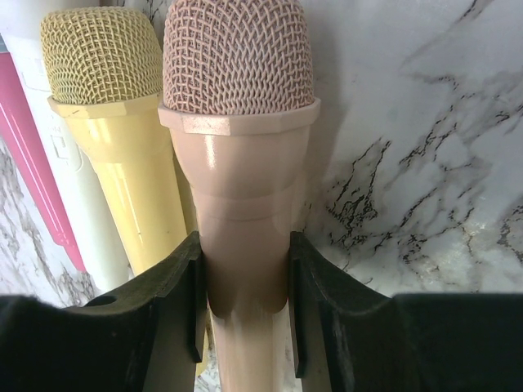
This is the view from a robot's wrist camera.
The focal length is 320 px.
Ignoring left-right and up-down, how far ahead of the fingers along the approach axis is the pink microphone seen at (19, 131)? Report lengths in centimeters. 7.4
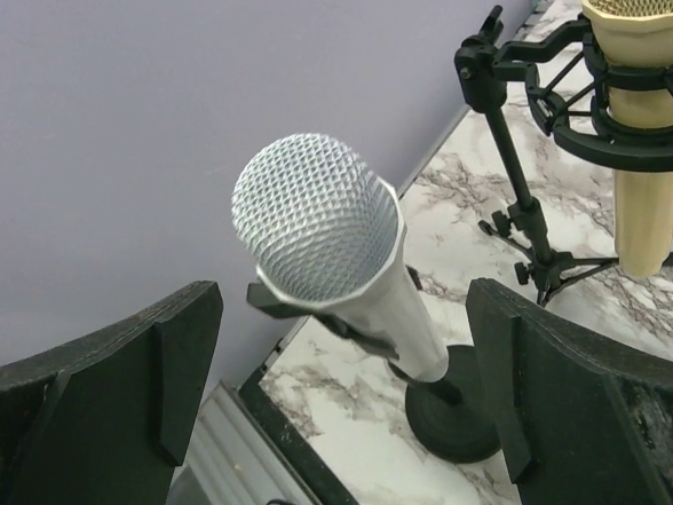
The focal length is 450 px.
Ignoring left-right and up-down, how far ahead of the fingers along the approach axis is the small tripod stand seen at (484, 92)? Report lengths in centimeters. 12.9
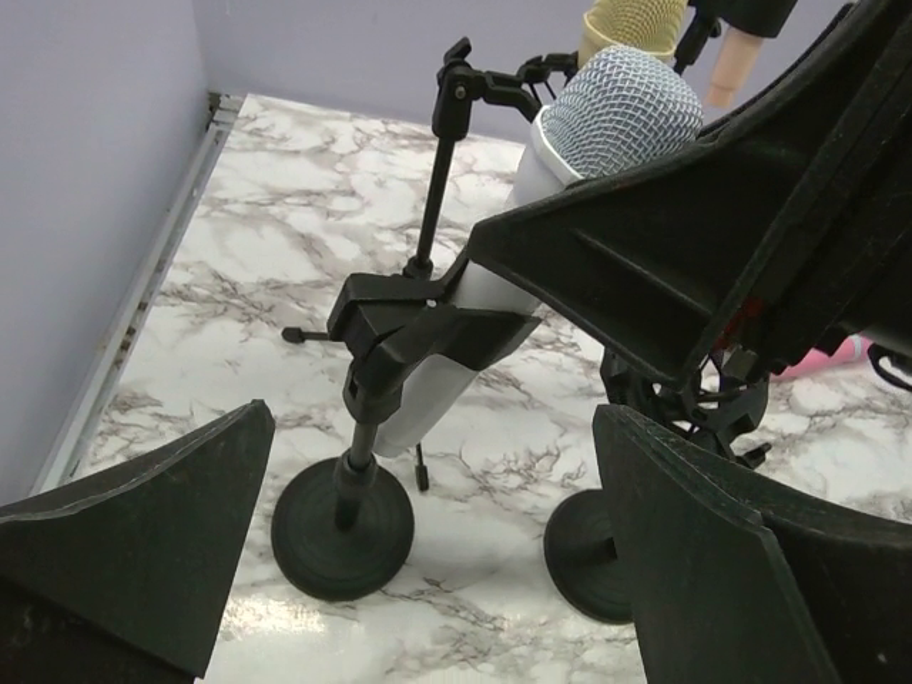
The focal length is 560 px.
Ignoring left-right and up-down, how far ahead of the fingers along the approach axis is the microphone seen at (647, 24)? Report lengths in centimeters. 21.1
